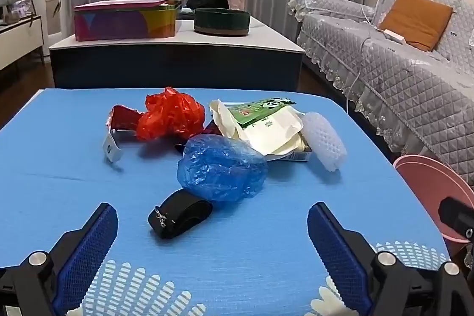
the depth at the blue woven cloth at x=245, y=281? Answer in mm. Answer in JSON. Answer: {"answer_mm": 206}
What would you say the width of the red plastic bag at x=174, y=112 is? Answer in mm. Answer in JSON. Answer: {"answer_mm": 85}
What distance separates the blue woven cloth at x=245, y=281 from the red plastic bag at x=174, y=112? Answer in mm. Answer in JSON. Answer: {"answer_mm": 224}
